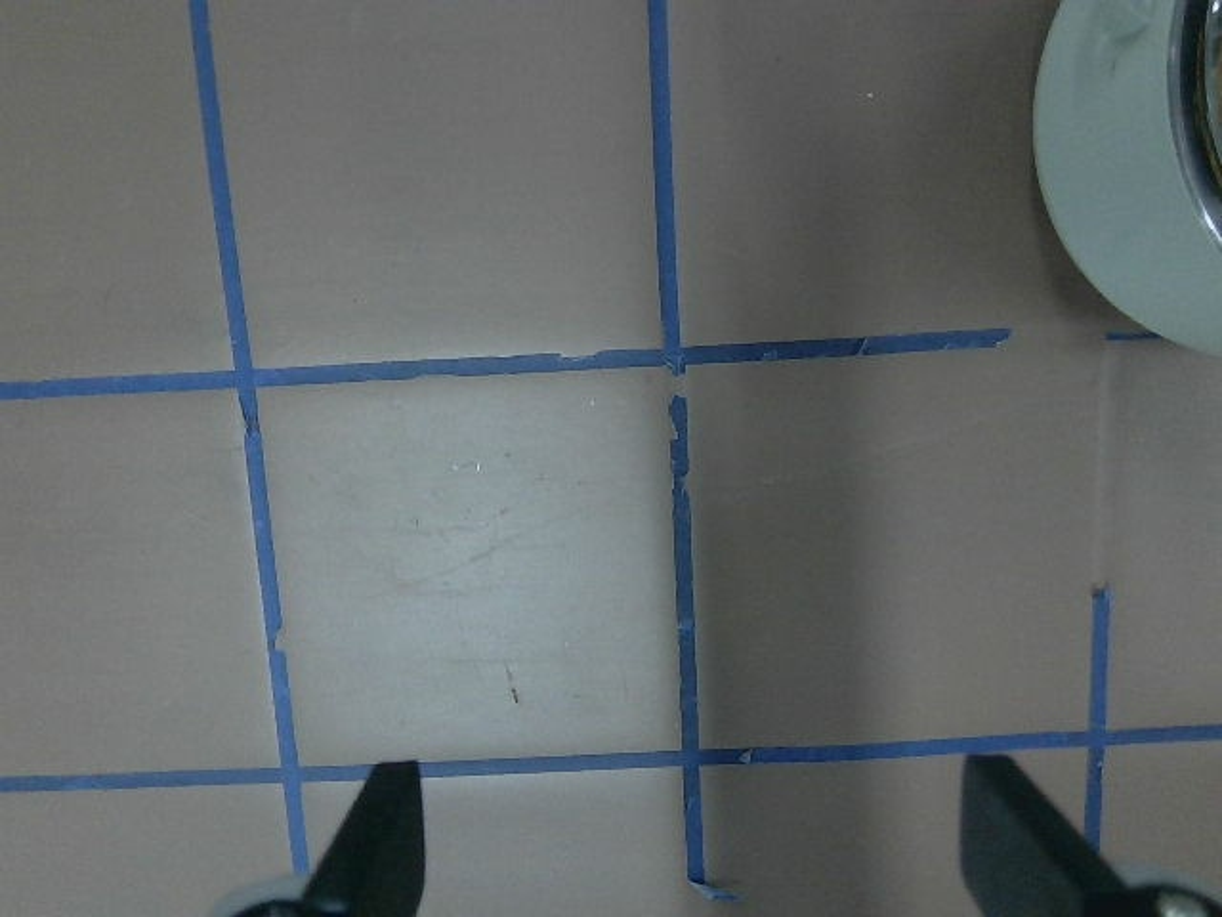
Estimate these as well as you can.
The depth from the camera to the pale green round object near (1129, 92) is 0.36 m.
